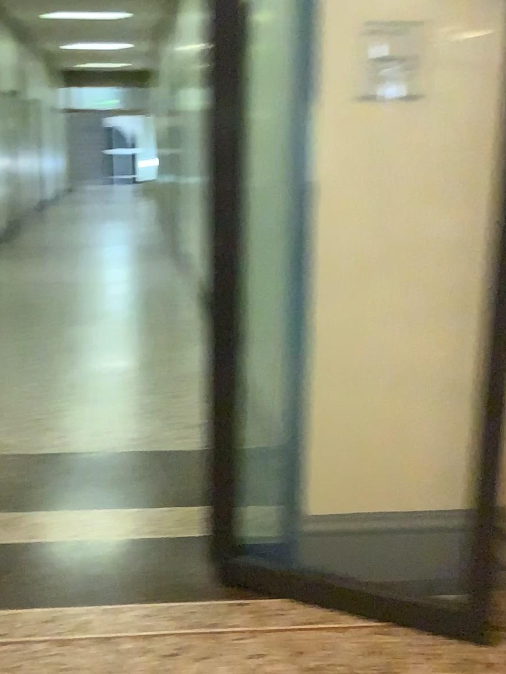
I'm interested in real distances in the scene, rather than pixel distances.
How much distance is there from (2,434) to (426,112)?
8.97ft

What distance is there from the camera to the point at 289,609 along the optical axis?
2.91 m

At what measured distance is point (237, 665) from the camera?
101 inches

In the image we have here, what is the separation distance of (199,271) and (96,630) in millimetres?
1169

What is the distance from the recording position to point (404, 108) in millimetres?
2893

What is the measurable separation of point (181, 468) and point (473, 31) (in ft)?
7.28

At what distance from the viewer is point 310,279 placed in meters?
2.96

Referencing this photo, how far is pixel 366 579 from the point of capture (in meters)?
3.13

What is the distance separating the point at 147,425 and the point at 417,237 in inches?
84.6

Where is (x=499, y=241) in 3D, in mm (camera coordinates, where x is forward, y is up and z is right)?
(2850, 291, 751)

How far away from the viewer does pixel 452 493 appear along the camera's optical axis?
315 cm

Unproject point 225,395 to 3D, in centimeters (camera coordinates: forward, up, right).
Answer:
(293, -19, -9)

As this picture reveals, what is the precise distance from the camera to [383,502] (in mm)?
3165

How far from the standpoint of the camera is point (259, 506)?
309 centimetres

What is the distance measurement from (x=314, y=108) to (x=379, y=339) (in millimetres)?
772

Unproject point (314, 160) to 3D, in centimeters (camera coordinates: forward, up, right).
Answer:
(288, 55, 19)

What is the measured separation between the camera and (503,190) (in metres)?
2.60
